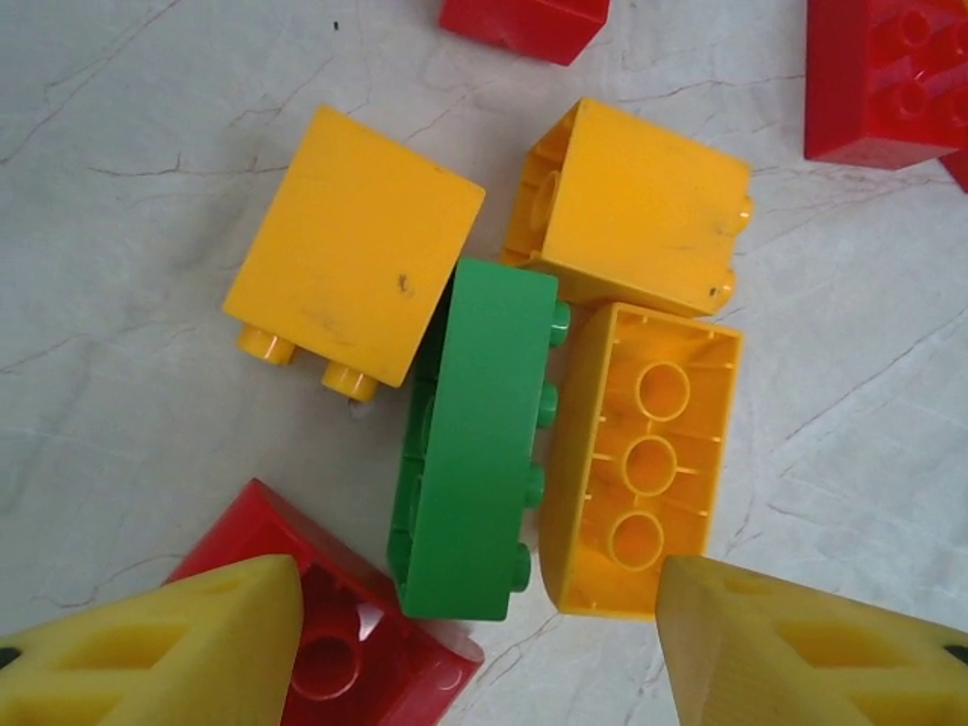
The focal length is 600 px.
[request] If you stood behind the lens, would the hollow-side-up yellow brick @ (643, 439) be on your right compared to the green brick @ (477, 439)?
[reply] yes
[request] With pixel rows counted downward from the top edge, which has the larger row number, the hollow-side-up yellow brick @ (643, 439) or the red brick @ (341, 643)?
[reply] the red brick
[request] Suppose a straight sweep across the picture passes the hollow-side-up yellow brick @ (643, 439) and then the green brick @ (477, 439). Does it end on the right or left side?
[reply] left
